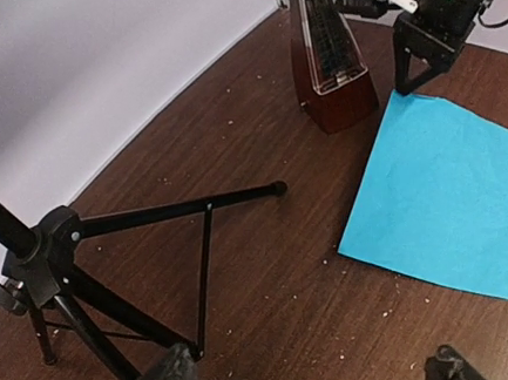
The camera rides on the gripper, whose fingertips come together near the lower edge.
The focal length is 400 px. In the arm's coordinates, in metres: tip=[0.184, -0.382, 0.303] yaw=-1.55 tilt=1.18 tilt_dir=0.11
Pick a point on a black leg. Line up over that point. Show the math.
Black leg: pixel (70, 310)
Where the gripper would land: below the image
Error right in the image ≈ -0.156 m
Error up in the image ≈ 0.042 m
Image right, in the arm's axes = (cos(yaw), sin(yaw)) = (cos(-1.55), sin(-1.55)) = (0.021, -1.000)
Image up, in the arm's axes = (-sin(yaw), cos(yaw)) = (1.000, 0.021)
Move = error right · image right + error up · image up = -0.156 · (0.021, -1.000) + 0.042 · (1.000, 0.021) = (0.039, 0.157) m
New position = tip + move = (0.184, -0.382) + (0.039, 0.157) = (0.223, -0.225) m
Distance to move = √(0.039² + 0.157²) = 0.162 m
Lined up before moving (within 0.02 m)? 0.162 ≥ 0.02, so no
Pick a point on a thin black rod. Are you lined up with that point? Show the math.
Thin black rod: pixel (8, 232)
Where the gripper would land: below the image
Error right in the image ≈ -0.176 m
Error up in the image ≈ 0.065 m
Image right, in the arm's axes = (cos(yaw), sin(yaw)) = (cos(-1.55), sin(-1.55)) = (0.021, -1.000)
Image up, in the arm's axes = (-sin(yaw), cos(yaw)) = (1.000, 0.021)
Move = error right · image right + error up · image up = -0.176 · (0.021, -1.000) + 0.065 · (1.000, 0.021) = (0.061, 0.177) m
New position = tip + move = (0.184, -0.382) + (0.061, 0.177) = (0.245, -0.205) m
Distance to move = √(0.061² + 0.177²) = 0.187 m
Lined up (within 0.02 m)? 0.187 ≥ 0.02, so no
